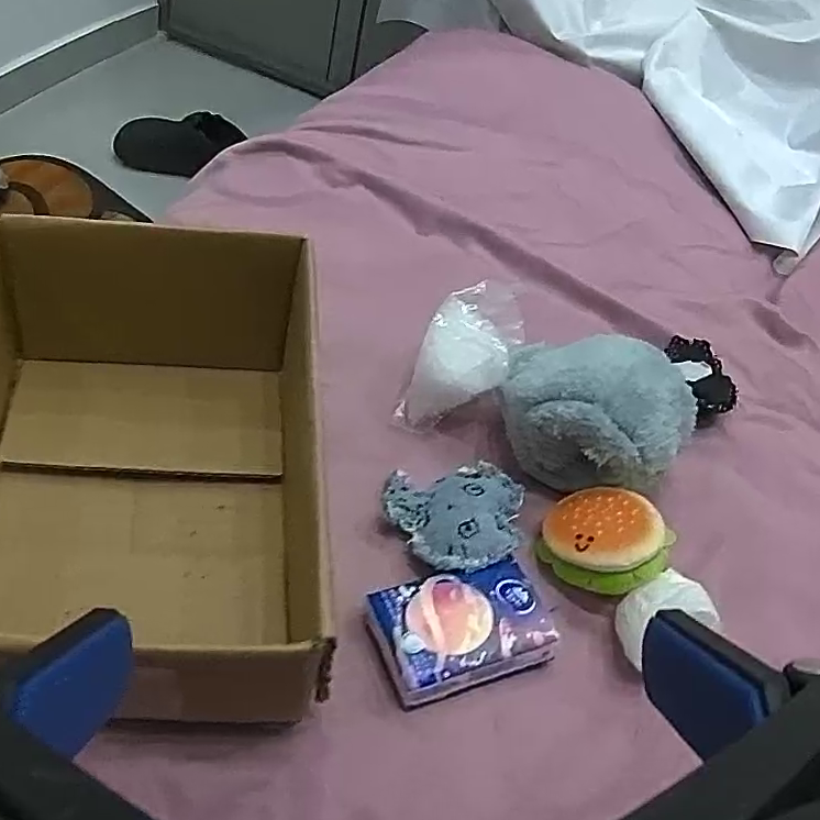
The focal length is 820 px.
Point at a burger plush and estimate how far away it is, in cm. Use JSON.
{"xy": [605, 539], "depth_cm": 34.8}
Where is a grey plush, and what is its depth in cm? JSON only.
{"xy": [599, 410], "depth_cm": 35.7}
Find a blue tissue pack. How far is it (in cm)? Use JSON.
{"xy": [462, 627], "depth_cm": 33.2}
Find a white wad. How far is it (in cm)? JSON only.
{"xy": [676, 589], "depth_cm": 33.7}
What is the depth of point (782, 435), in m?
0.44
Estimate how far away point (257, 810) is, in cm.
29.2
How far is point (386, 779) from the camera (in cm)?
30.6
